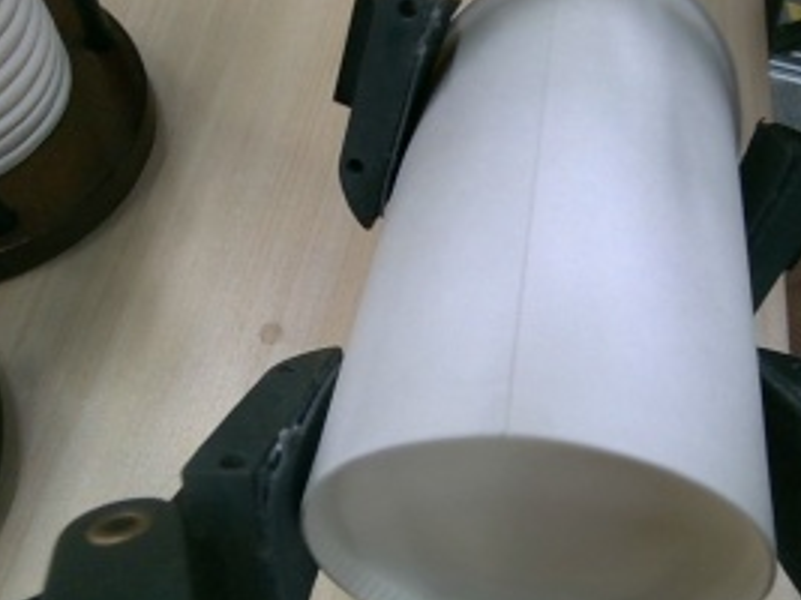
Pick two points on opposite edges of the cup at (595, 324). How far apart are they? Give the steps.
Real size ≈ 4.6 cm
Edges: (355, 324), (754, 324)
Size in the image = 754 - 355 = 399 px
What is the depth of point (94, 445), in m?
0.155
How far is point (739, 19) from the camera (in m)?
0.261
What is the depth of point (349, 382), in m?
0.071
